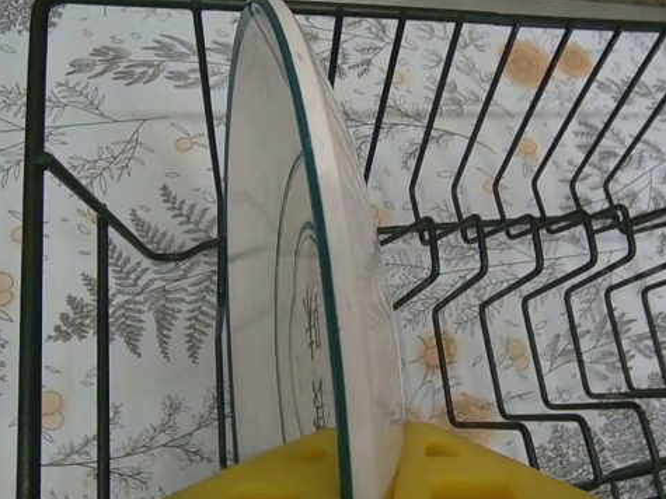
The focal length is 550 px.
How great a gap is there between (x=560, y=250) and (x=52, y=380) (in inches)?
10.85

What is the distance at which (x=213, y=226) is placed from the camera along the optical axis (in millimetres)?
282

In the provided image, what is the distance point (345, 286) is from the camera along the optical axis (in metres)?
0.070

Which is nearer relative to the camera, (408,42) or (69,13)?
(69,13)

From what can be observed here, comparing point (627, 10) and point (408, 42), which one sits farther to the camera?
point (627, 10)

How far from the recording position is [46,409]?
0.241 m

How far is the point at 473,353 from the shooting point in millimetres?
289

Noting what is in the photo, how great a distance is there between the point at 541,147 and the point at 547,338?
0.407 feet

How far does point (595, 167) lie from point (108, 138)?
29.4 cm

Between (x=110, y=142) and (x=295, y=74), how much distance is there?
0.231 meters

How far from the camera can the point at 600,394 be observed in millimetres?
296

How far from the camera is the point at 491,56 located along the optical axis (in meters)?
0.362

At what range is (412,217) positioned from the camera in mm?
308

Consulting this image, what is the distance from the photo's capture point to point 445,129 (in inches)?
13.13

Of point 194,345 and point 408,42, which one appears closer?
point 194,345

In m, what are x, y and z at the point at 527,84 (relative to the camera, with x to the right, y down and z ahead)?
(0.131, -0.111, 0.360)

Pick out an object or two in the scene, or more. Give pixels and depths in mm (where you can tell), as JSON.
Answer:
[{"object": "dish rack", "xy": [34, 188], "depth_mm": 156}, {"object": "white plate", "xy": [286, 271]}]

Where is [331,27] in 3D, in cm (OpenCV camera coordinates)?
(-0.1, -14.0, 34.2)
